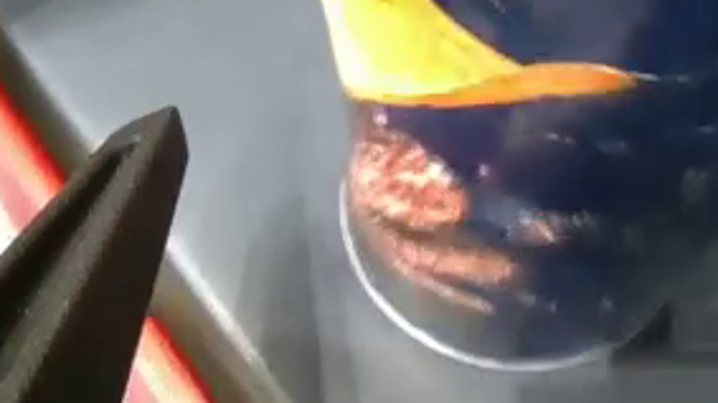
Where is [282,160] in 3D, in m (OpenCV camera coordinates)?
(-0.016, -0.009, 0.186)

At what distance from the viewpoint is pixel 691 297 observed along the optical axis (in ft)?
0.551

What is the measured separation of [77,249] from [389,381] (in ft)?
0.270

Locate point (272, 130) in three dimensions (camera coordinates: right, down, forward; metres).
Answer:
(-0.019, -0.016, 0.190)

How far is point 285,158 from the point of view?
186 mm

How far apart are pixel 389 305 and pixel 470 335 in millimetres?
22

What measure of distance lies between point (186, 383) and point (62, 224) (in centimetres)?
7.6

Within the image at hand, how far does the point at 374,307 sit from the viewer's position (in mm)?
170

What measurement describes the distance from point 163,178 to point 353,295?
6.3 centimetres

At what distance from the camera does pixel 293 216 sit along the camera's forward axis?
0.590 feet

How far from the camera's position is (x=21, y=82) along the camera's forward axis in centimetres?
19.7

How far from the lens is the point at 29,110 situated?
19.4 centimetres

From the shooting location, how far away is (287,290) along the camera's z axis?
173mm

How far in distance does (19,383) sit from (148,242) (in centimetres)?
3.5

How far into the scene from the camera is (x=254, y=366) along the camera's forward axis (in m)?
0.167

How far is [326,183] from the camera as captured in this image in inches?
7.21

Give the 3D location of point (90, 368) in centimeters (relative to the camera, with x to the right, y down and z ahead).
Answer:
(-2.8, 1.8, 9.3)

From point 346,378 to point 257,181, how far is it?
0.157ft
